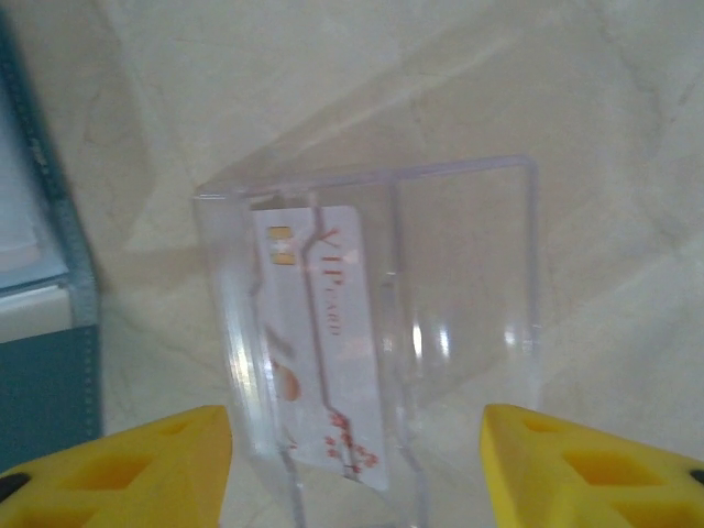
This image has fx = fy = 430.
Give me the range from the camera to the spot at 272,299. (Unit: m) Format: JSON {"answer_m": 0.154}
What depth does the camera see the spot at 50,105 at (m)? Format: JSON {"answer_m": 0.130}
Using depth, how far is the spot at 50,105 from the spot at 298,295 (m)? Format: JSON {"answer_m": 0.097}
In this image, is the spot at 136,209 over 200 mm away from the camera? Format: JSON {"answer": false}
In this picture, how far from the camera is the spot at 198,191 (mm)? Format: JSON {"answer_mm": 143}
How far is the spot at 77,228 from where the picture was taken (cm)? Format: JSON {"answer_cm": 13.7}
